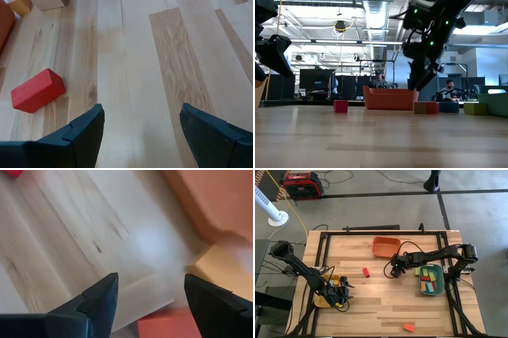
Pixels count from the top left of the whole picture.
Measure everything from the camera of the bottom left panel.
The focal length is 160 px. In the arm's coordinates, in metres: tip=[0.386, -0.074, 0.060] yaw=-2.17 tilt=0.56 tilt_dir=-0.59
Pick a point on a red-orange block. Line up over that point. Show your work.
Red-orange block: at (170, 325)
Where the gripper would land: (147, 281)
Error right in the picture ≈ 0.018 m
Error up in the picture ≈ -0.039 m
Picture right, in the arm's axes = (cos(yaw), sin(yaw)) = (cos(-2.17), sin(-2.17)) = (-0.564, -0.826)
Picture up, in the arm's axes = (-sin(yaw), cos(yaw)) = (0.826, -0.564)
Move = error right · picture right + error up · picture up = 0.018 · (-0.564, -0.826) + (-0.039) · (0.826, -0.564) = (-0.042, 0.007) m
Target = tip + move = (0.386, -0.074) + (-0.042, 0.007) = (0.344, -0.067) m
Length of the move = √((-0.042)² + 0.007²) = 0.043 m
Already lined up (within 0.02 m)? 0.043 ≥ 0.02, so no
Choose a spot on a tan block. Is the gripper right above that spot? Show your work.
Tan block: at (142, 292)
Where the gripper would land: (147, 281)
Error right in the picture ≈ -0.006 m
Error up in the picture ≈ -0.011 m
Picture right, in the arm's axes = (cos(yaw), sin(yaw)) = (cos(-2.17), sin(-2.17)) = (-0.564, -0.826)
Picture up, in the arm's axes = (-sin(yaw), cos(yaw)) = (0.826, -0.564)
Move = error right · picture right + error up · picture up = -0.006 · (-0.564, -0.826) + (-0.011) · (0.826, -0.564) = (-0.006, 0.011) m
Target = tip + move = (0.386, -0.074) + (-0.006, 0.011) = (0.380, -0.063) m
Length of the move = √((-0.006)² + 0.011²) = 0.013 m
Lined up (within 0.02 m)? 0.013 < 0.02, so yes
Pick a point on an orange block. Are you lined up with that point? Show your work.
Orange block: at (226, 277)
Where the gripper would land: (147, 281)
Error right in the picture ≈ 0.067 m
Error up in the picture ≈ 0.003 m
Picture right, in the arm's axes = (cos(yaw), sin(yaw)) = (cos(-2.17), sin(-2.17)) = (-0.564, -0.826)
Picture up, in the arm's axes = (-sin(yaw), cos(yaw)) = (0.826, -0.564)
Move = error right · picture right + error up · picture up = 0.067 · (-0.564, -0.826) + 0.003 · (0.826, -0.564) = (-0.035, -0.057) m
Target = tip + move = (0.386, -0.074) + (-0.035, -0.057) = (0.351, -0.131) m
Length of the move = √((-0.035)² + (-0.057)²) = 0.067 m
Lined up (within 0.02 m)? 0.067 ≥ 0.02, so no
